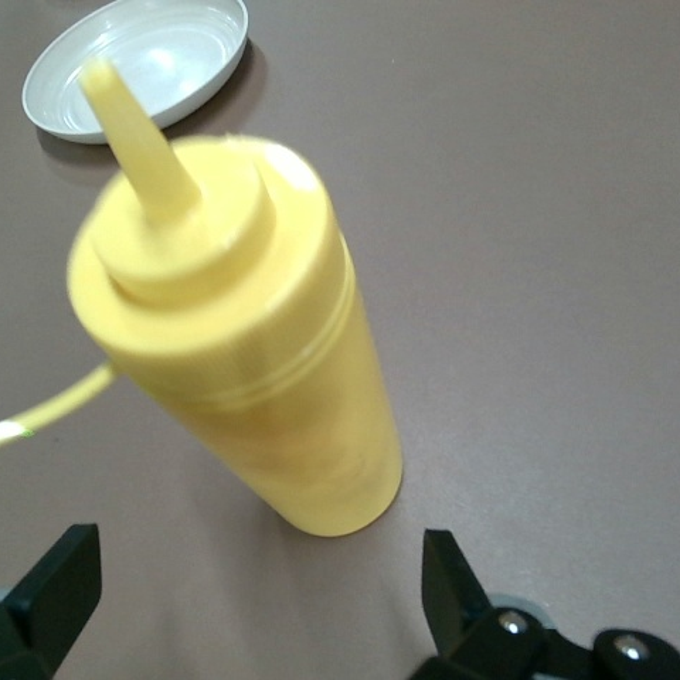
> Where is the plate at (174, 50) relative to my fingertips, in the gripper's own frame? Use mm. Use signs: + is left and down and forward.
(95, -272, 336)
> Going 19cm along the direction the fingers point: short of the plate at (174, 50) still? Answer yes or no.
Yes.
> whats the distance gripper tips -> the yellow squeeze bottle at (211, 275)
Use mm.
95
